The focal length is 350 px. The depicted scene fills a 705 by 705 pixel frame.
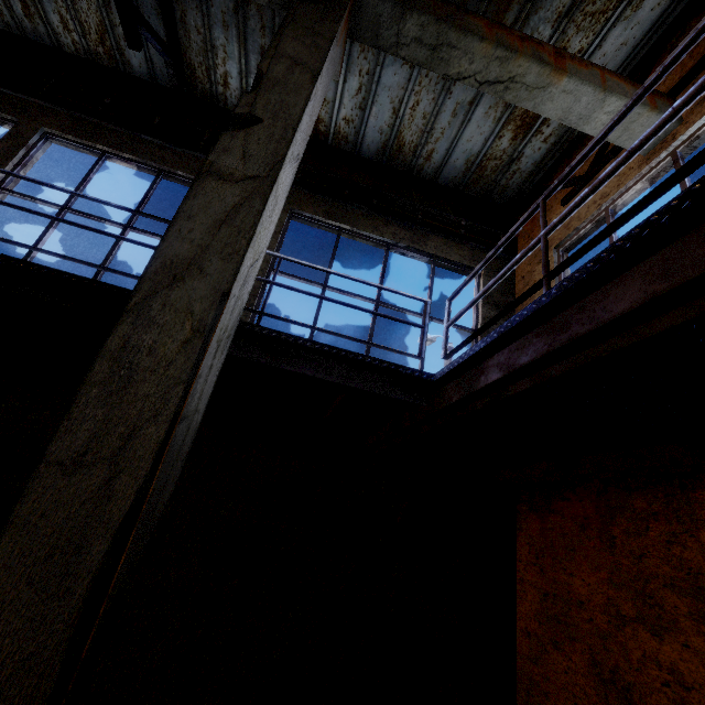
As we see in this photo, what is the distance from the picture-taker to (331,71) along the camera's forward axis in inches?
137

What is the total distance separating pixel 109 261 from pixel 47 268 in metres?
3.32

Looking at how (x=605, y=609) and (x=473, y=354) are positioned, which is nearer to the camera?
(x=473, y=354)

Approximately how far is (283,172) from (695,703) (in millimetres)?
5004

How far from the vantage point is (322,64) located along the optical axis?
9.75 ft

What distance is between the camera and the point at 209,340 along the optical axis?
190 cm

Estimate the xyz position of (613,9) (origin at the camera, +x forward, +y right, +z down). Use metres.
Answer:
(4.66, 3.45, -4.54)

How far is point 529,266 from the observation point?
255 inches

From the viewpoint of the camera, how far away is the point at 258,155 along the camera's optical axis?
2424 mm

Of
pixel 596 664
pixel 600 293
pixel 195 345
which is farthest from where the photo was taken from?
pixel 596 664

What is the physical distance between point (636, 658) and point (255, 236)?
4.72 metres

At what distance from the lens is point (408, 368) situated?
107 inches

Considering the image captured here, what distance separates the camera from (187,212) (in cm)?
213

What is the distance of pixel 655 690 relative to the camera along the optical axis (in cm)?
291

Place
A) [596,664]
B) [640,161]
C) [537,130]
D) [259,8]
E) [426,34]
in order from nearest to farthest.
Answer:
1. [596,664]
2. [426,34]
3. [640,161]
4. [259,8]
5. [537,130]

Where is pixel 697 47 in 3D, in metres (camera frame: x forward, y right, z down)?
(4.21, 4.12, -3.64)

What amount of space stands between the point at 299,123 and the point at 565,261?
2143 millimetres

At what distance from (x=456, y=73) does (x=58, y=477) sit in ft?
17.2

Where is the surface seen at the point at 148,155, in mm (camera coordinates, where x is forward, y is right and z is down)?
(5957, -3453, -3323)

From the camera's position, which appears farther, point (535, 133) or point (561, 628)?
point (535, 133)

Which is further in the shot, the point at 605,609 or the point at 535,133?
the point at 535,133

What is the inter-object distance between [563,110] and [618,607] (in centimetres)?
544

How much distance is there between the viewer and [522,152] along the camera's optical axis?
21.3ft
